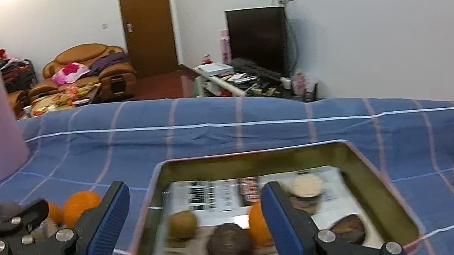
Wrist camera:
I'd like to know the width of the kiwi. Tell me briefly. 2.6 centimeters wide.
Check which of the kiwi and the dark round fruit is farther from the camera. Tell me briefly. Looks like the kiwi.
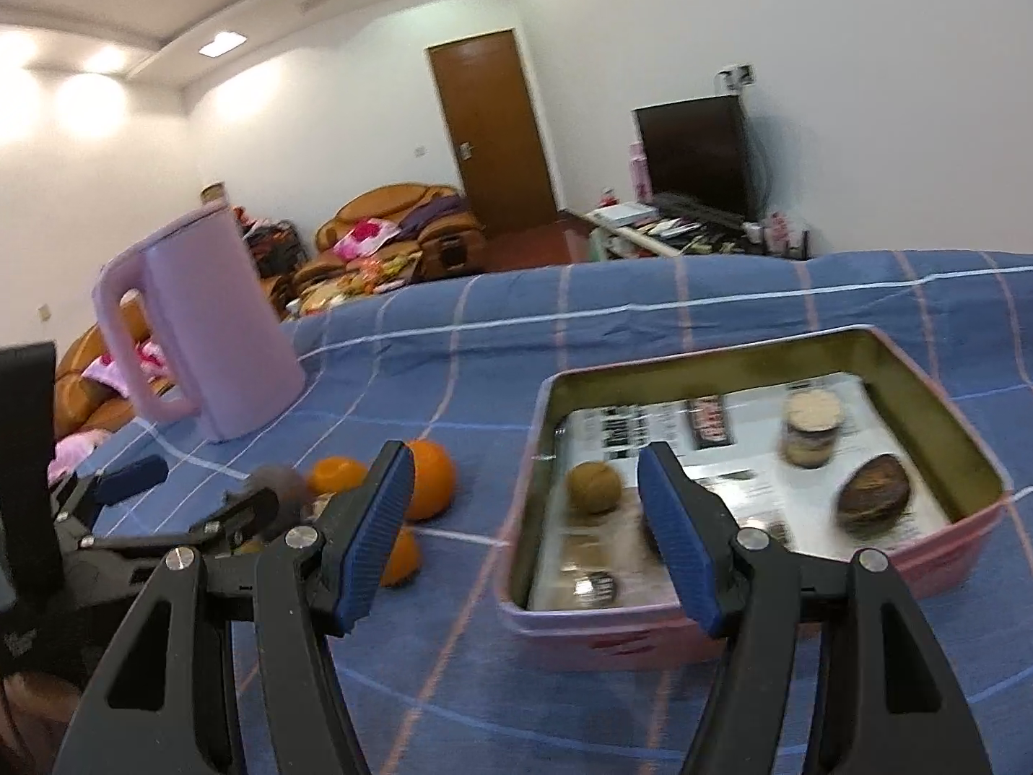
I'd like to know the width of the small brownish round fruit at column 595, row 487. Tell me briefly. 2.7 centimeters wide.
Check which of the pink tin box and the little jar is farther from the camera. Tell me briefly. Looks like the little jar.
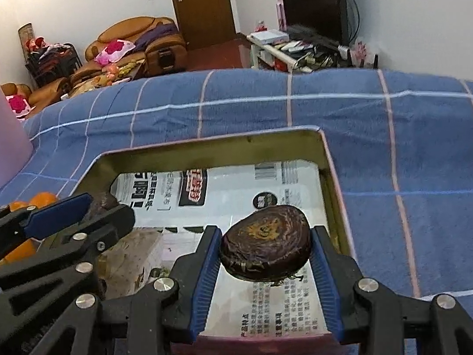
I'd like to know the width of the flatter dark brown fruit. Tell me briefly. 3.7 centimeters wide.
